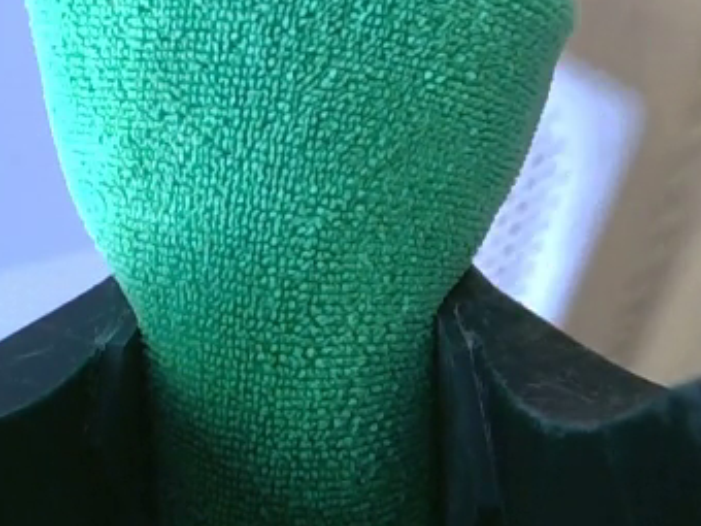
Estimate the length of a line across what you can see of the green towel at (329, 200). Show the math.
True span ≈ 5.2 cm
Endpoints: (99, 248), (521, 161)
Span in the image = √((521 − 99)² + (248 − 161)²) = 431 px
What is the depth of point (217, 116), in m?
0.084
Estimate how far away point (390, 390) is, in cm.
9.4
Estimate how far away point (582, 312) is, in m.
0.445
